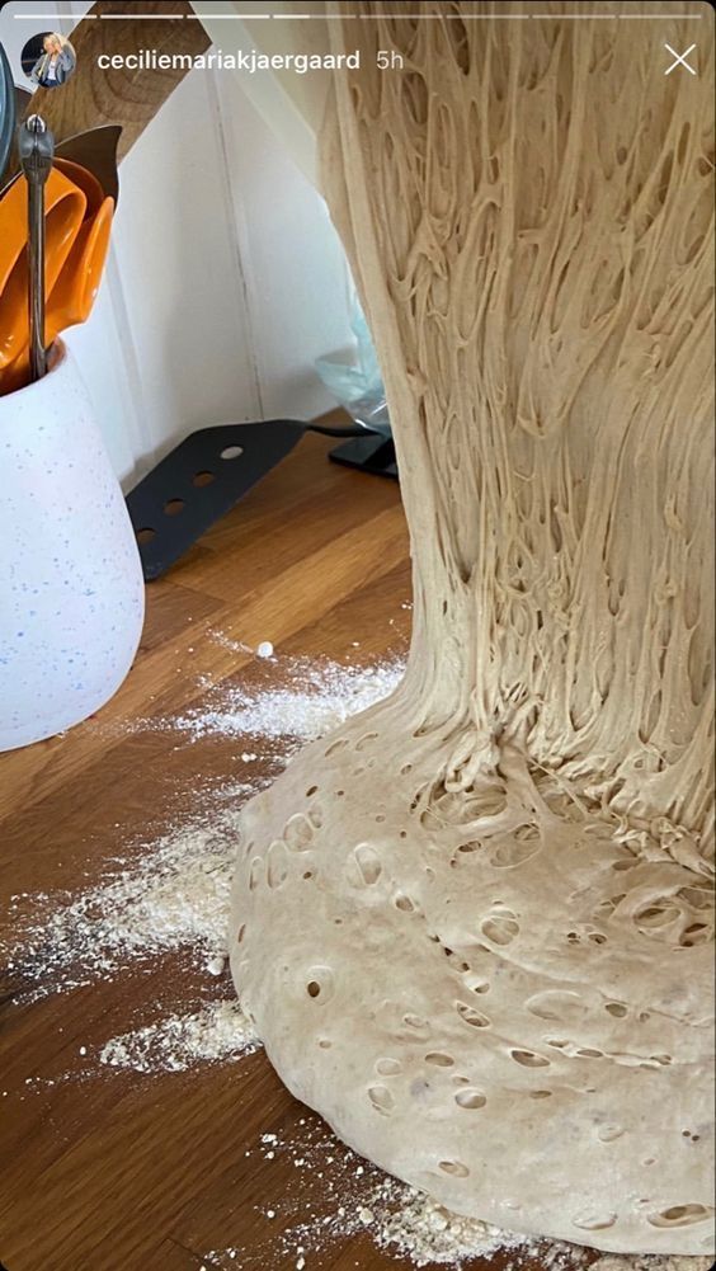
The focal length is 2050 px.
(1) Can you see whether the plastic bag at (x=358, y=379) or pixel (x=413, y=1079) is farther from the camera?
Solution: The plastic bag at (x=358, y=379)
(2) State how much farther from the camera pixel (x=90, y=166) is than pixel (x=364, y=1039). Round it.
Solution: 15 centimetres
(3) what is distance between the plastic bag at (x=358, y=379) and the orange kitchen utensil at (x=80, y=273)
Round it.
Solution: 33 centimetres
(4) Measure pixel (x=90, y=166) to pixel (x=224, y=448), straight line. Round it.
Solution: 31 centimetres
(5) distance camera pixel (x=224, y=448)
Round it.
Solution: 130 centimetres
